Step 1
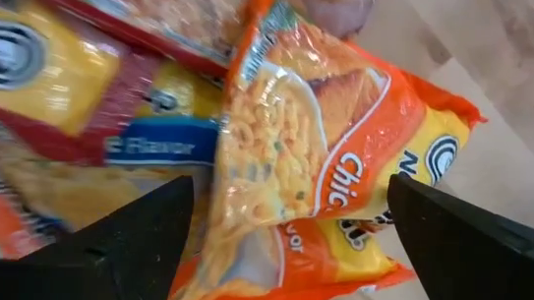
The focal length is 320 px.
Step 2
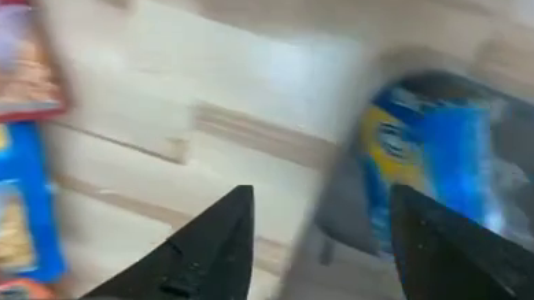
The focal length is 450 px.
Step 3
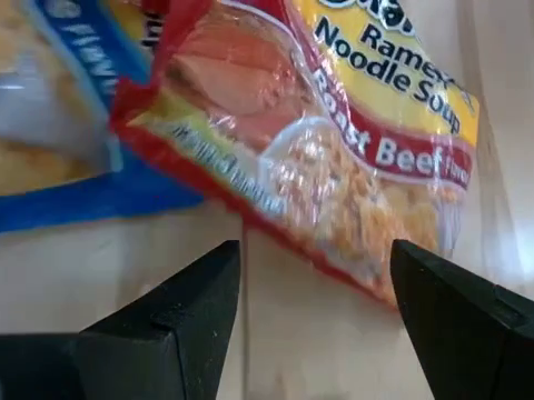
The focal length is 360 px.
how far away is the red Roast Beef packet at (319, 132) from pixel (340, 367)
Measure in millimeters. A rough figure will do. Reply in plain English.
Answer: Just about 96 millimetres.
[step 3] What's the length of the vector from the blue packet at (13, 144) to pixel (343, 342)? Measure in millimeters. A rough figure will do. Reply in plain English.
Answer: My estimate is 130 millimetres.
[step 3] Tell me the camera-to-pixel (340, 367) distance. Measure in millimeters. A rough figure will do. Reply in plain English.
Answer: About 145 millimetres.
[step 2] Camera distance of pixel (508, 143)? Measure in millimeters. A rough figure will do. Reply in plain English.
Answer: About 221 millimetres.
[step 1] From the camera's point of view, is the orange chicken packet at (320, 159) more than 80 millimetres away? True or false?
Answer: true
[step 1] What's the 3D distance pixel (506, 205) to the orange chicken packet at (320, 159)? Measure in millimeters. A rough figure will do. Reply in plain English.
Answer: Best guess: 132 millimetres.
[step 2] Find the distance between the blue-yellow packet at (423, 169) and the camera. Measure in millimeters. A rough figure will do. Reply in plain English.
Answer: Close to 224 millimetres.
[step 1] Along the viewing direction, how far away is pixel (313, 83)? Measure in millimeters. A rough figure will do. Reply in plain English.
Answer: Approximately 108 millimetres.
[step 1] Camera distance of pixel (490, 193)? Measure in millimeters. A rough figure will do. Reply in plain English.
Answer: Roughly 170 millimetres from the viewpoint.
